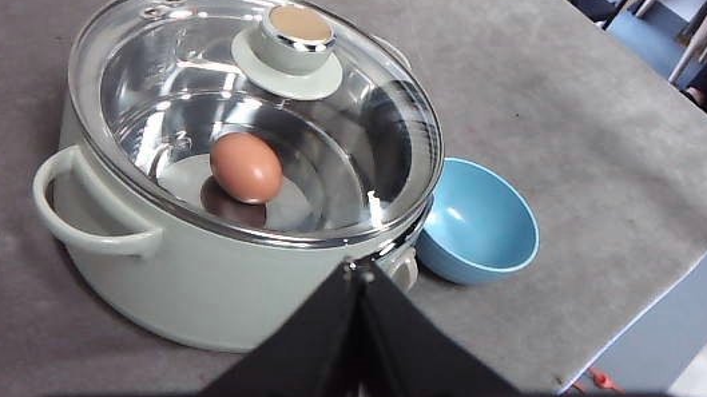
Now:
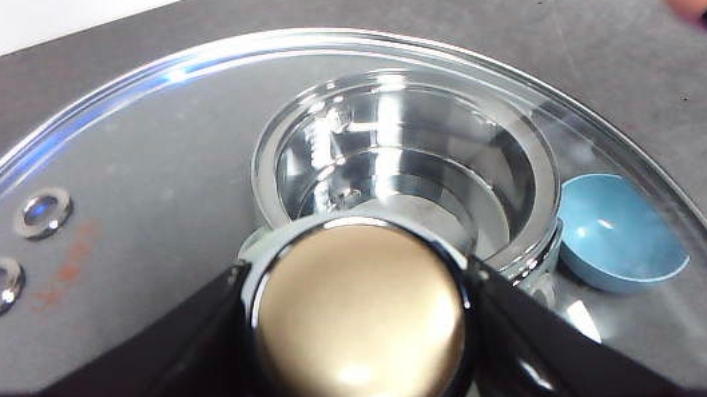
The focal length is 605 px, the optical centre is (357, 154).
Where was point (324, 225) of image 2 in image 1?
moved
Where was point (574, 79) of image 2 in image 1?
[423, 75]
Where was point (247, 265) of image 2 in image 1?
moved
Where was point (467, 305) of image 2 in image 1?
moved
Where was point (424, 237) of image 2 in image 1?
moved
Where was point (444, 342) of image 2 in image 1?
moved
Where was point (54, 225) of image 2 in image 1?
out of view
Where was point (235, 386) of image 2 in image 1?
on the gripper
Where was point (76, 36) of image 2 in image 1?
out of view
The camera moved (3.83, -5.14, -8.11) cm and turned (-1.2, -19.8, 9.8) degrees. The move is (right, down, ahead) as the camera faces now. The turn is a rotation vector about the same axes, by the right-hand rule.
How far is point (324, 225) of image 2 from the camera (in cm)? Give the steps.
Same point in image 1: it moved, so can't triangulate
Depth by eye ≈ 11.2 cm
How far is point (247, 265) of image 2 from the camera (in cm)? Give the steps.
Same point in image 1: it moved, so can't triangulate
Depth by eye ≈ 11.9 cm
